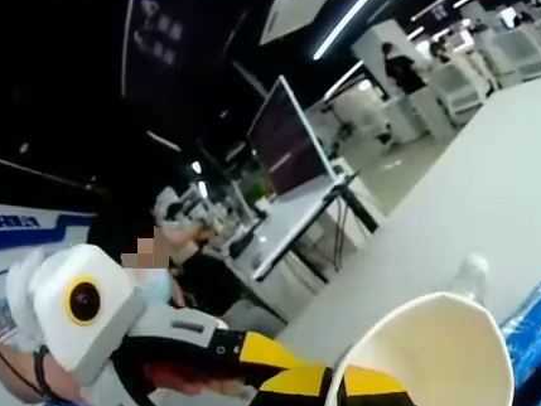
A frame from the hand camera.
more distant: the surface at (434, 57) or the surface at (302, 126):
surface at (434, 57)
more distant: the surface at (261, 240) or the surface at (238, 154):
surface at (238, 154)
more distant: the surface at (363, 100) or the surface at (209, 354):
surface at (363, 100)
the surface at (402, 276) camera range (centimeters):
35.3
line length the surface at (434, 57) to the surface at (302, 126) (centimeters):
265.1
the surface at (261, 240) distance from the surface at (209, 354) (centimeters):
48.3
